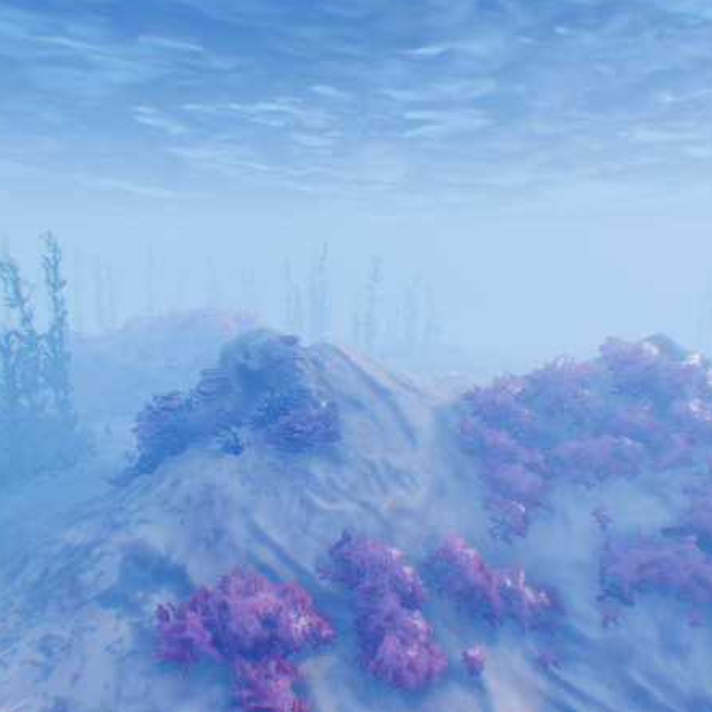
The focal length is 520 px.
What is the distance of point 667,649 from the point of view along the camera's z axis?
9.30 metres

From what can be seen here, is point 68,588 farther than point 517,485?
No

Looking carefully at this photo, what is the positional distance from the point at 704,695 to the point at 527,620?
9.26 feet

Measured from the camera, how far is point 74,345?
2539 centimetres

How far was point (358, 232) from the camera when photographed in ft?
255

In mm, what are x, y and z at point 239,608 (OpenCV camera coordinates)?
(-1853, 3987, 7698)

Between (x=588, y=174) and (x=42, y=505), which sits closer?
(x=42, y=505)

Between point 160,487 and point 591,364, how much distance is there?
11.4 m

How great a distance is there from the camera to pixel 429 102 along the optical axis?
20573mm

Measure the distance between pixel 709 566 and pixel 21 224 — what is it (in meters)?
78.9

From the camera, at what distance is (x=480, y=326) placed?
71872 mm

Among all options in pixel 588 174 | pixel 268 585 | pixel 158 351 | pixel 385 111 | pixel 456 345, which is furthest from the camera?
pixel 456 345

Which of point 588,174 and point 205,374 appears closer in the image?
point 205,374

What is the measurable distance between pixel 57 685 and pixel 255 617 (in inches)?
123

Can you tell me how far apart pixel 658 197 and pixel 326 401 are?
139 ft

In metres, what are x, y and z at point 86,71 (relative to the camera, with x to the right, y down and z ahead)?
(-8.88, -9.20, 17.02)

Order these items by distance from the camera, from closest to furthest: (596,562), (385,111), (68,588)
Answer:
(68,588) < (596,562) < (385,111)

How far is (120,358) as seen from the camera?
24648 mm

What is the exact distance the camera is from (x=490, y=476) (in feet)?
39.1

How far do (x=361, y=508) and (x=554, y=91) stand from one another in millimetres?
16790

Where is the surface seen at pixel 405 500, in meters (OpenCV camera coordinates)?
(1.04, 3.19, 11.13)

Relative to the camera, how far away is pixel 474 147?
90.4ft

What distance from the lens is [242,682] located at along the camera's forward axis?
7.09 m
